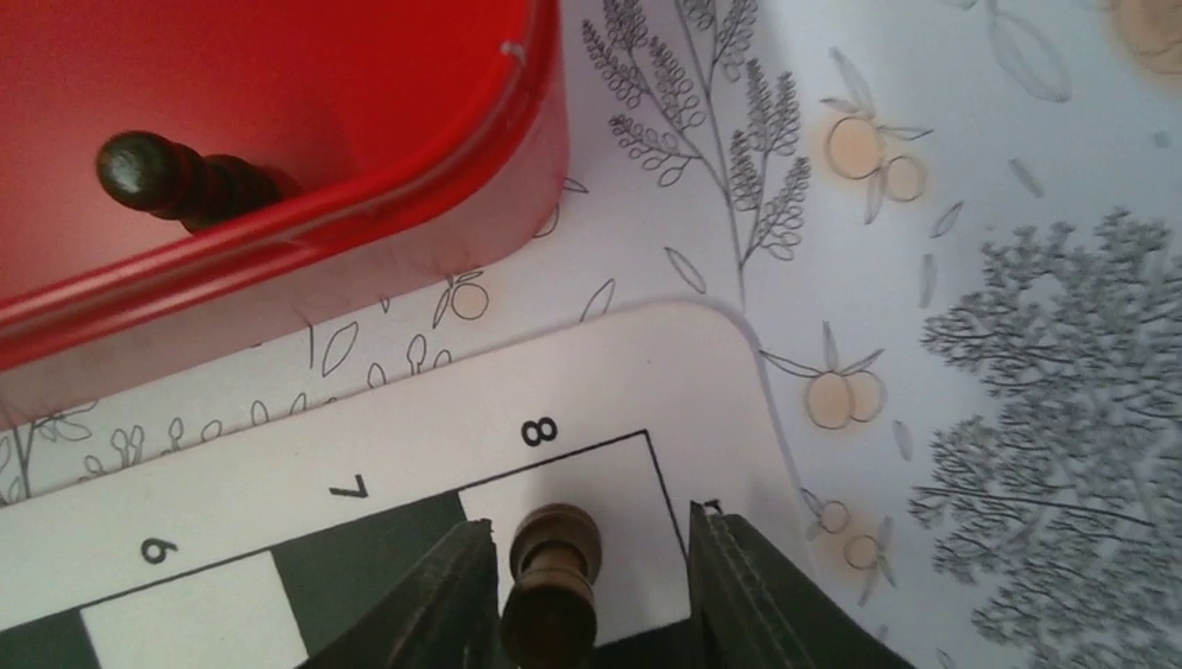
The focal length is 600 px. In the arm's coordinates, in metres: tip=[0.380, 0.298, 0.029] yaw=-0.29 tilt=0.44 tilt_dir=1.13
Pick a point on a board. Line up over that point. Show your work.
Board: pixel (219, 554)
Spot straight below the gripper: (603, 536)
Offset right in the picture ≈ -0.071 m
Offset up in the picture ≈ -0.006 m
Picture right, in the arm's axes = (cos(yaw), sin(yaw)) = (cos(-0.29), sin(-0.29)) = (0.958, -0.286)
Picture up, in the arm's axes = (-sin(yaw), cos(yaw)) = (0.286, 0.958)
Move = offset right × picture right + offset up × picture up = -0.071 × (0.958, -0.286) + (-0.006) × (0.286, 0.958) = (-0.070, 0.015) m
Target = tip + move = (0.380, 0.298) + (-0.070, 0.015) = (0.310, 0.313) m
Distance to move = √((-0.070)² + 0.015²) = 0.072 m
Lined up before the move (within 0.02 m)? 0.072 ≥ 0.02, so no
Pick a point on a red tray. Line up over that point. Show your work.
Red tray: pixel (392, 101)
Spot straight below the gripper: (603, 536)
Offset right in the picture ≈ -0.036 m
Offset up in the picture ≈ 0.077 m
Picture right, in the arm's axes = (cos(yaw), sin(yaw)) = (cos(-0.29), sin(-0.29)) = (0.958, -0.286)
Picture up, in the arm's axes = (-sin(yaw), cos(yaw)) = (0.286, 0.958)
Move = offset right × picture right + offset up × picture up = -0.036 × (0.958, -0.286) + 0.077 × (0.286, 0.958) = (-0.012, 0.084) m
Target = tip + move = (0.380, 0.298) + (-0.012, 0.084) = (0.368, 0.382) m
Distance to move = √((-0.012)² + 0.084²) = 0.085 m
Lined up before the move (within 0.02 m)? 0.085 ≥ 0.02, so no
